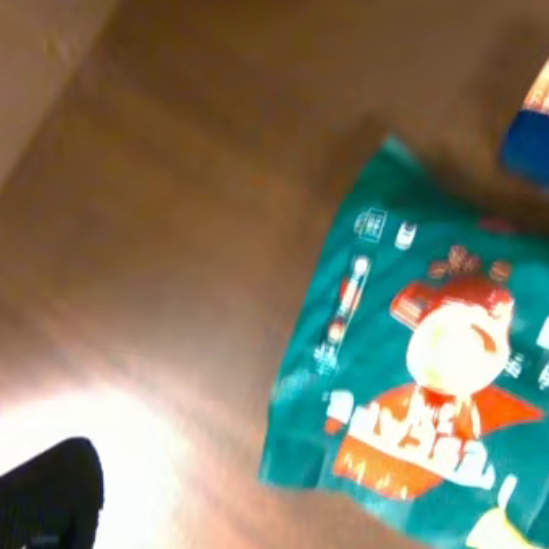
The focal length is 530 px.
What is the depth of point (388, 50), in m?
0.406
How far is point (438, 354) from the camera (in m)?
0.297
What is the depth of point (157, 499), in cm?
39.7
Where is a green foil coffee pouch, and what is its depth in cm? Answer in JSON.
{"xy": [470, 351], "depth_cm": 29.4}
